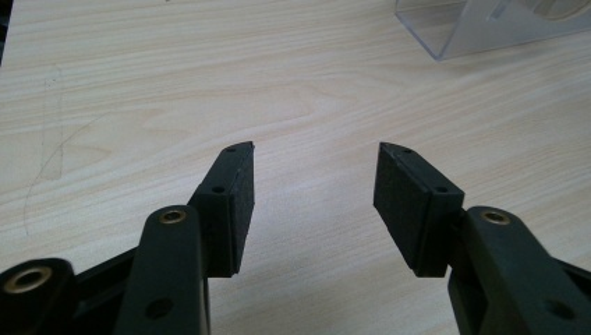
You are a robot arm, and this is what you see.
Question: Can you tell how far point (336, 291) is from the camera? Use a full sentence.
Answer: The distance between the lens and point (336, 291) is 130 millimetres.

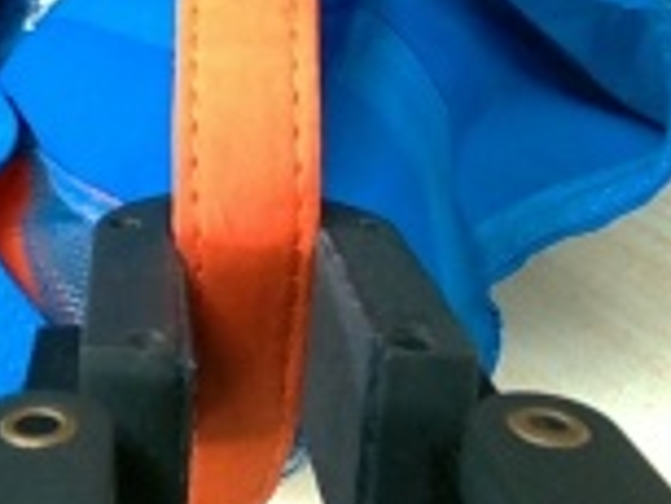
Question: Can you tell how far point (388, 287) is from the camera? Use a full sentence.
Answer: The distance between the lens and point (388, 287) is 86 millimetres.

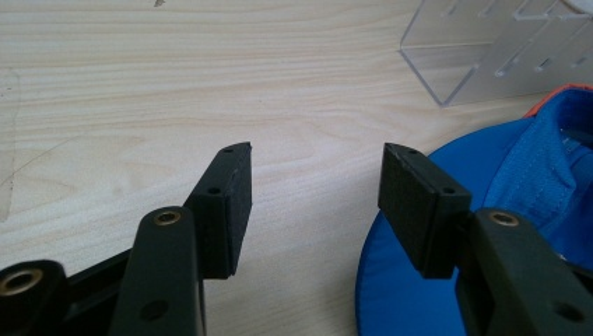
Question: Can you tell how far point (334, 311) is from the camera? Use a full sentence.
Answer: The distance between the lens and point (334, 311) is 127 millimetres.

